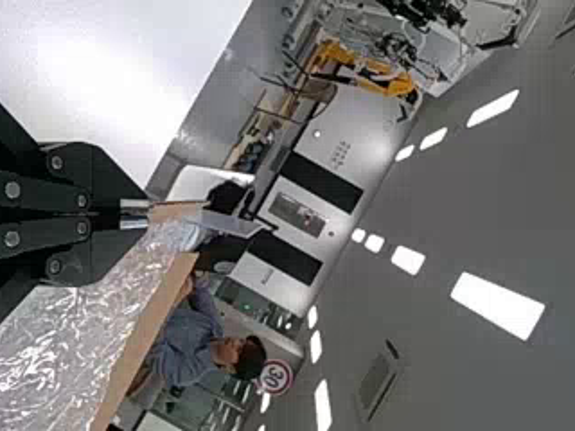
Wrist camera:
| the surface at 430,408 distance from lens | 3.0 metres |
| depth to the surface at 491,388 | 2.5 metres |
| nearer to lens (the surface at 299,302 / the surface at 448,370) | the surface at 448,370 |
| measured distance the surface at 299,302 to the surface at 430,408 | 5.9 metres |
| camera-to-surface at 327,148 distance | 8.4 metres |
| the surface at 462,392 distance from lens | 2.8 metres |
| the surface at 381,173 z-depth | 8.8 metres |
